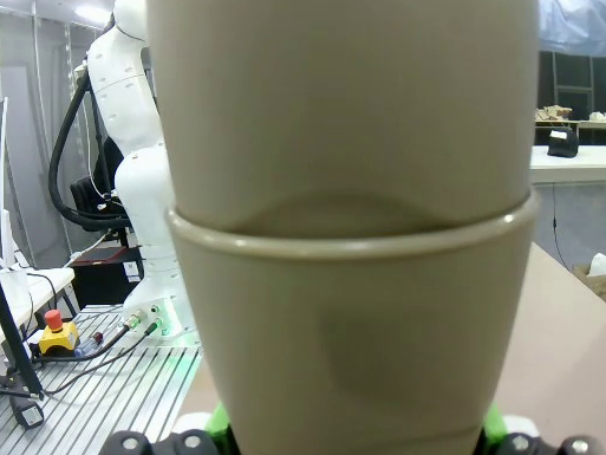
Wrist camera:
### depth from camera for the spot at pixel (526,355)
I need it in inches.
Roughly 18 inches

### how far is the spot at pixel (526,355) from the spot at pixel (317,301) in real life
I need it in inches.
Roughly 20 inches

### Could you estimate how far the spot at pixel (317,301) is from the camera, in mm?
Roughly 64 millimetres

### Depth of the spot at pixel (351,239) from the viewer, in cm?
Roughly 6 centimetres

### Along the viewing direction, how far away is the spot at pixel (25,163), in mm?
Roughly 3252 millimetres

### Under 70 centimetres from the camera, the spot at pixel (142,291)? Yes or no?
No

